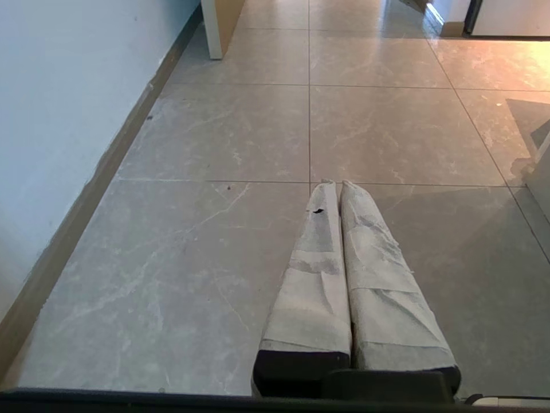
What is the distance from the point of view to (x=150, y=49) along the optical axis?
147.9 centimetres

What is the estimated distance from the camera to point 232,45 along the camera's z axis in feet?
6.128

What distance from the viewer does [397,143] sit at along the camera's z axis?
1.270 metres

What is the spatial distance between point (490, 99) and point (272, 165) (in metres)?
0.977

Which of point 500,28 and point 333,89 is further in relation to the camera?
point 500,28

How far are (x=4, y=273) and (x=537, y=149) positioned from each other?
155.4 centimetres

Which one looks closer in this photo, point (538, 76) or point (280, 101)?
point (280, 101)

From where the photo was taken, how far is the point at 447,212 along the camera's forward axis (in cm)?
102.9

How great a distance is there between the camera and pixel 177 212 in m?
1.055

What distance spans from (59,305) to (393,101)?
4.256 feet

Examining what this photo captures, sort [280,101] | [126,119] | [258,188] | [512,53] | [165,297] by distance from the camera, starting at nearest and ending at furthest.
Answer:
[165,297] < [258,188] < [126,119] < [280,101] < [512,53]

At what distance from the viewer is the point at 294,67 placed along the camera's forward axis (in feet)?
5.546

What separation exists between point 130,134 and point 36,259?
1.797 feet

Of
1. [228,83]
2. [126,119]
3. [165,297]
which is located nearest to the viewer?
[165,297]

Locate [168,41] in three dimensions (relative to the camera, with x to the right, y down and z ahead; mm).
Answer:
(-460, -714, 1660)

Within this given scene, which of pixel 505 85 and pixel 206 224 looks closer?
pixel 206 224

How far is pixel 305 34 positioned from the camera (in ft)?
6.431

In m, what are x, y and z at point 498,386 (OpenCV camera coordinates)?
(0.440, 0.355, 0.694)

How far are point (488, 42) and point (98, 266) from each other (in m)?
2.067

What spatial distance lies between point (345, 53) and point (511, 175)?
39.66 inches

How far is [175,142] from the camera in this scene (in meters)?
1.292

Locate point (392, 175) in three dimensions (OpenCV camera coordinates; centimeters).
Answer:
(36.8, -9.7, 114.8)

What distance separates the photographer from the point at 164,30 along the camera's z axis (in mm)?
1613
